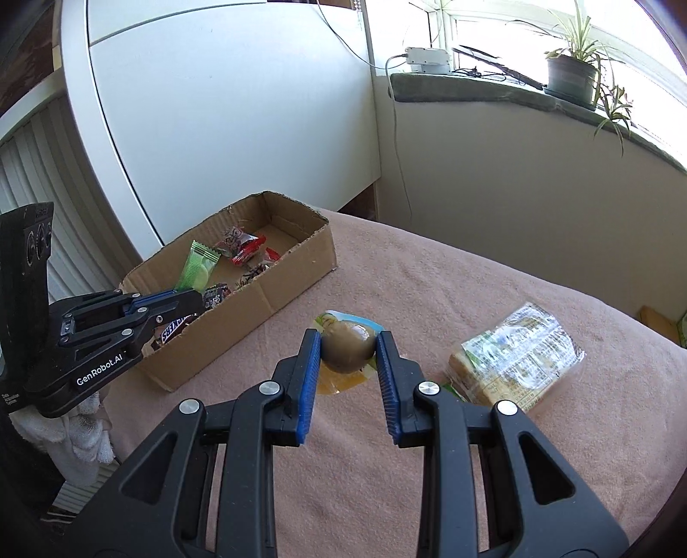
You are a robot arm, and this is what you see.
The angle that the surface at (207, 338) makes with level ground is 83°.
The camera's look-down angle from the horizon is 45°.
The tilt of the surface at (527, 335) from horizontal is 10°.
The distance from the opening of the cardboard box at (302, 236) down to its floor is 6 centimetres.
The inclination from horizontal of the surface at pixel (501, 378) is 14°.
